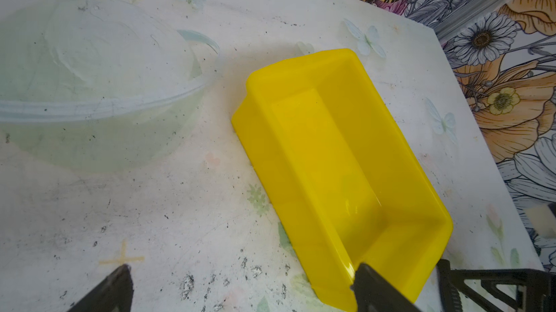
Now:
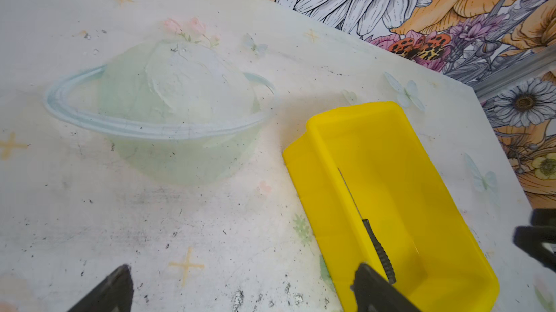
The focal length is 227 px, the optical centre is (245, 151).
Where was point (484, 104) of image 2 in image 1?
[445, 46]
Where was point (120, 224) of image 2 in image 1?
[28, 229]
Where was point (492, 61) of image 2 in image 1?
out of view
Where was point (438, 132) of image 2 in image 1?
[399, 78]
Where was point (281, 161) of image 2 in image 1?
[230, 128]
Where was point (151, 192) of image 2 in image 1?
[67, 185]
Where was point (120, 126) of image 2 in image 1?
[15, 111]
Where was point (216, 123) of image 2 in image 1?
[147, 94]
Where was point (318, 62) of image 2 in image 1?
[268, 13]
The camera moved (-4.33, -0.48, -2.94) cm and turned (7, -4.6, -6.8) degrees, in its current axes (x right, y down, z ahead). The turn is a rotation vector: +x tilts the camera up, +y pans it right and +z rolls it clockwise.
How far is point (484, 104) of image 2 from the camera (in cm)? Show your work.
Match in image 1: (445, 46)
Lens distortion: small, but non-square pixels can throw off triangulation
Estimated depth ≈ 68.2 cm
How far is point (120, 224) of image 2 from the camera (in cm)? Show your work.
Match in image 1: (28, 229)
Lens distortion: small
With the camera's turn undone = (28, 229) rotated by (-7, 4.6, 6.8) degrees = (44, 229)
Disparity in x = 44 − 120 = -76 px
Pixels from centre = 44 − 245 = -201 px
Depth = (focal length × move right − pixels from centre × move ahead) / disparity = (227 × (-4.33) − (-201) × (-2.94)) / (-76) = (-982.91 − 590.94) / (-76) = -1573.85 / (-76) = 20.7 cm
